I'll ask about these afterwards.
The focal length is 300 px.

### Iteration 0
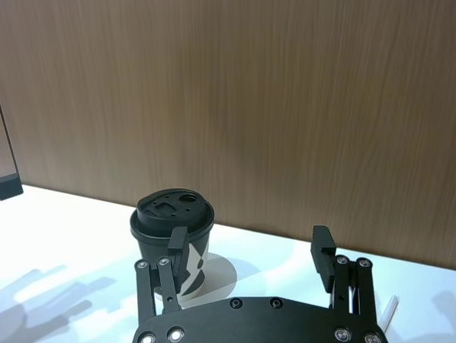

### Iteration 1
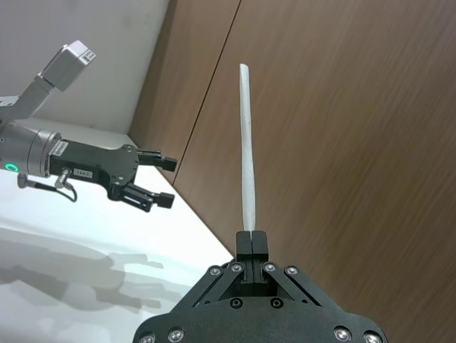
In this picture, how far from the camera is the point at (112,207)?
approximately 593 millimeters

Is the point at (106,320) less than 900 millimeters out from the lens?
yes

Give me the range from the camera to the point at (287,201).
approximately 516 millimeters

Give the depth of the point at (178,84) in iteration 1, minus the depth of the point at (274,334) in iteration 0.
712 millimeters

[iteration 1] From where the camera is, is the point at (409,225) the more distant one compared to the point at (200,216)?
no

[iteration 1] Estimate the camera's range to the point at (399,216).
approximately 379 millimeters

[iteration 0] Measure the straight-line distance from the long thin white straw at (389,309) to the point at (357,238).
approximately 108 millimeters

